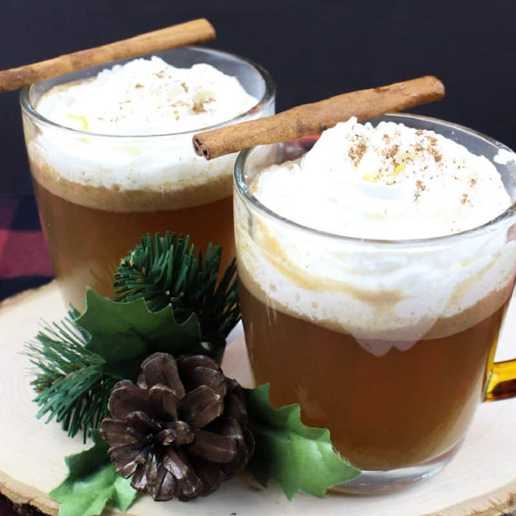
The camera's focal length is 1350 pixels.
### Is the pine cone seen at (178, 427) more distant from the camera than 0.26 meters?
Yep.

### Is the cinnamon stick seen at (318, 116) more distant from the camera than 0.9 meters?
Nope.

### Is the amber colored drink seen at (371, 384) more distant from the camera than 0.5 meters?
Nope.

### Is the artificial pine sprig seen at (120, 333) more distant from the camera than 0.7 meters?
Nope.

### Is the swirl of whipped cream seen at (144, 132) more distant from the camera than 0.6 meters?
Nope.

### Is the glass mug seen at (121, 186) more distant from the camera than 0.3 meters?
Yep.

